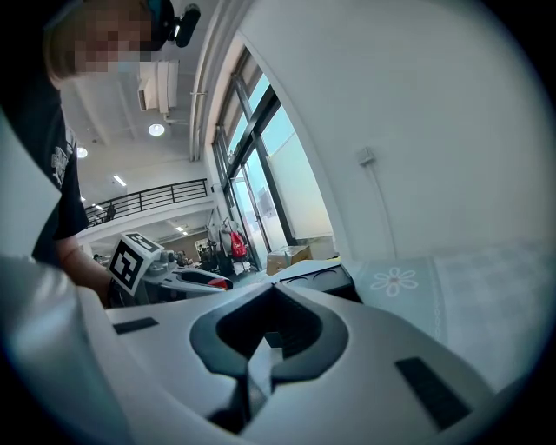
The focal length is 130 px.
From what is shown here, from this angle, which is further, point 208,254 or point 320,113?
point 208,254

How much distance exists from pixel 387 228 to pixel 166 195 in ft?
18.019

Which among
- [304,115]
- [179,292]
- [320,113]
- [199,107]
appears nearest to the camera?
[179,292]

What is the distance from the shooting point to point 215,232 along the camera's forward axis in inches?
169.70

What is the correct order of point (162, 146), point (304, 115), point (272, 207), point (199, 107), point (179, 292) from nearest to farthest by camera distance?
1. point (179, 292)
2. point (304, 115)
3. point (272, 207)
4. point (199, 107)
5. point (162, 146)

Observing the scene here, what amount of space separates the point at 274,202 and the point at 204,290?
1.781 metres

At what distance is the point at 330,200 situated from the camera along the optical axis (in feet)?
2.817

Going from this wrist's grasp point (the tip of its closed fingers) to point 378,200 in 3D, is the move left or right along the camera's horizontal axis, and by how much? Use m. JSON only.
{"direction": "right", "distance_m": 0.572}

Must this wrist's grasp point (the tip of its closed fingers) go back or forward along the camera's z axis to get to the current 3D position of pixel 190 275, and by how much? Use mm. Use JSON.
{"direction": "forward", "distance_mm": 98}

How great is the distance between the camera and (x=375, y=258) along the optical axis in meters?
0.695

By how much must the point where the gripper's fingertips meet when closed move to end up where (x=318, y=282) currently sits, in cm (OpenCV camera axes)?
(14.0, 14.7, 28.5)

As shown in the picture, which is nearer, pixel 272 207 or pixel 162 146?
pixel 272 207

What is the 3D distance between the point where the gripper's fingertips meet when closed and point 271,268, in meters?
1.456

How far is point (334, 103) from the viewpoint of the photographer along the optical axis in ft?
2.081

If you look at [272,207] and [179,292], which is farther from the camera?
[272,207]

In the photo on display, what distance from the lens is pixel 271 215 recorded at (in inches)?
83.80

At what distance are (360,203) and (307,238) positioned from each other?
1.018 metres

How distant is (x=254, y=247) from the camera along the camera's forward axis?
309.4cm

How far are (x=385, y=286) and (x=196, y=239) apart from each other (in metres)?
5.891

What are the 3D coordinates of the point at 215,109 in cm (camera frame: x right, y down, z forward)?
(-164.2, -296.5, 272.9)

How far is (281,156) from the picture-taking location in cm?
162.5

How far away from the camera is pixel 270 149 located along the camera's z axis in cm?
179.2

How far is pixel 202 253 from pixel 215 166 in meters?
2.981

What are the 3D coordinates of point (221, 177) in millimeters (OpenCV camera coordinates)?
(-1691, -1304, 3765)

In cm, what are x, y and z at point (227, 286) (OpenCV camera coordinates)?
(-8.1, 10.8, 19.4)

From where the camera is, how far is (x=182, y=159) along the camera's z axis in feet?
13.630

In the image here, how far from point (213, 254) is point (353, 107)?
4.443m
